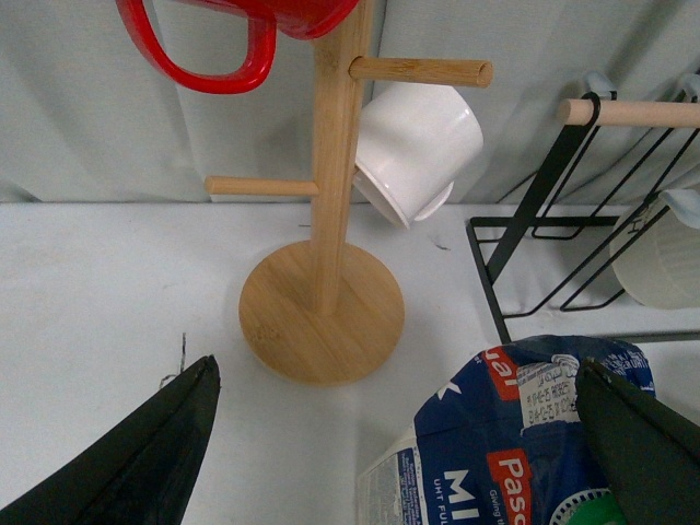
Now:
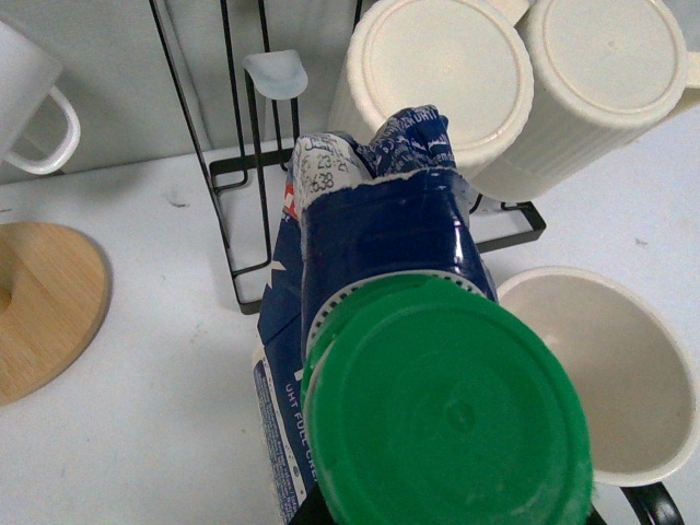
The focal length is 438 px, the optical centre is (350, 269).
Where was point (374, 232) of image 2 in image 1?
moved
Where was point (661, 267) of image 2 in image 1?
out of view
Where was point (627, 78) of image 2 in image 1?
out of view
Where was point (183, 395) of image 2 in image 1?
hidden
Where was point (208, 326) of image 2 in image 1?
hidden
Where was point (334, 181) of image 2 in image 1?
moved
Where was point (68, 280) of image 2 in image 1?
[377, 297]
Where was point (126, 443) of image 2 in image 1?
hidden
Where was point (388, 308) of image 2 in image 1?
moved
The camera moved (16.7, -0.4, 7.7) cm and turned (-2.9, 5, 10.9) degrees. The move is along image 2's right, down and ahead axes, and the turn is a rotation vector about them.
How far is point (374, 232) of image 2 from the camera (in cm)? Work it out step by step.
Same point in image 1: it moved, so can't triangulate
Depth ≈ 7.2 cm
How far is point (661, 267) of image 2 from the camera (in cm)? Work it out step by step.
Same point in image 1: out of view, so can't triangulate
Depth ≈ 32.2 cm
